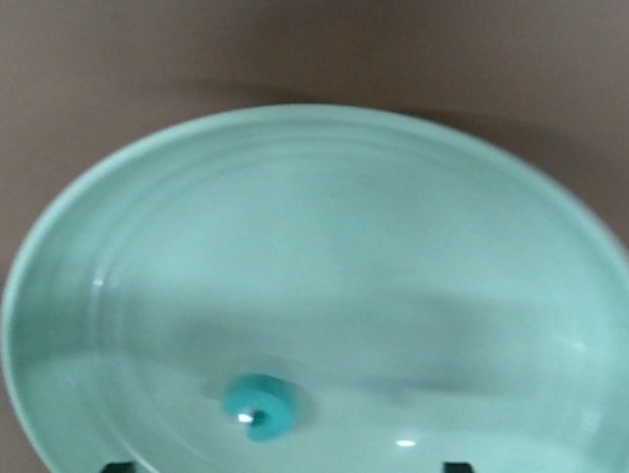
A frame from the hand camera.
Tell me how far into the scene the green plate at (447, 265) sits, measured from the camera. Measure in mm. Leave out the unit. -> 175
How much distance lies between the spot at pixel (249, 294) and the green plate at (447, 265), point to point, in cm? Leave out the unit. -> 6.2
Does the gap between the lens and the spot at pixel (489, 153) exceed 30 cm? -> no
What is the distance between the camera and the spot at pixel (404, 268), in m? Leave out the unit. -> 0.177
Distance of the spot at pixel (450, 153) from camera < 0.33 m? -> yes
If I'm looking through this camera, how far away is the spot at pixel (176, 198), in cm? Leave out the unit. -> 17.2
